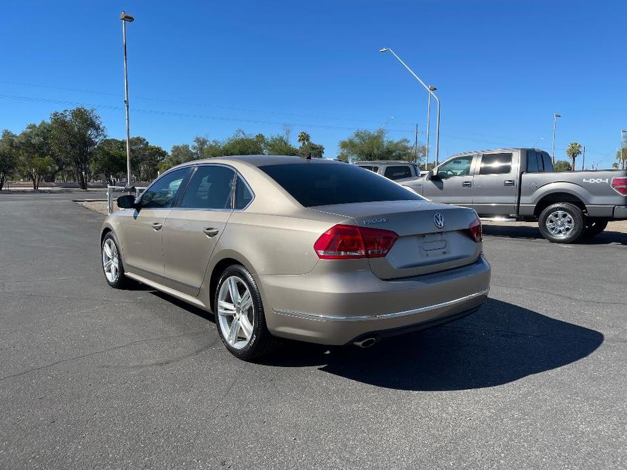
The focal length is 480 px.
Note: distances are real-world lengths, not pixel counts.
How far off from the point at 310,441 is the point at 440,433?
0.74 meters

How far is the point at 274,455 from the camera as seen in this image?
2543 millimetres

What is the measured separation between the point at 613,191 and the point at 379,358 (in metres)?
8.23

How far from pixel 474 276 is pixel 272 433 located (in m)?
1.90

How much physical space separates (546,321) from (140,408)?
12.5 ft

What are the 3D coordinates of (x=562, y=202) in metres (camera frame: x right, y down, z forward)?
(5.42, -0.70, 10.51)

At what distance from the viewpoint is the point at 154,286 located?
5.08m

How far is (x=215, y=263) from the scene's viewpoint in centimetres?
396

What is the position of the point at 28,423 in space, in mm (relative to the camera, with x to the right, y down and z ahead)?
(-1699, 1124, 2873)

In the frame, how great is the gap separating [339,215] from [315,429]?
1.36m

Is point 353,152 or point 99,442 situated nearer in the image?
point 99,442

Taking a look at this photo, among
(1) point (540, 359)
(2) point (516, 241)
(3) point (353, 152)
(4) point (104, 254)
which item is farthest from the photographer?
(3) point (353, 152)

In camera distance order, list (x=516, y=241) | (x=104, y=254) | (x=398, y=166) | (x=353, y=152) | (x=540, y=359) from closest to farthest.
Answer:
(x=540, y=359) → (x=104, y=254) → (x=516, y=241) → (x=398, y=166) → (x=353, y=152)

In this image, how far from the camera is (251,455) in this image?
254 centimetres

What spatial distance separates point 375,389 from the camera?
3.30 metres

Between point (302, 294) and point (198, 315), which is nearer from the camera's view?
point (302, 294)

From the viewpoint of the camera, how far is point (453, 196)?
12258 mm

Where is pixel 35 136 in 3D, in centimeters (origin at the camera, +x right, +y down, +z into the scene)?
(-4226, -1500, 7338)

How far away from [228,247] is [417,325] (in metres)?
1.55

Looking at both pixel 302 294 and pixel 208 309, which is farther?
pixel 208 309

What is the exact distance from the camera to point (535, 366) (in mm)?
3637

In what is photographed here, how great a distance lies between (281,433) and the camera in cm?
275

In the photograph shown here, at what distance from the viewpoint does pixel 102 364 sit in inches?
148
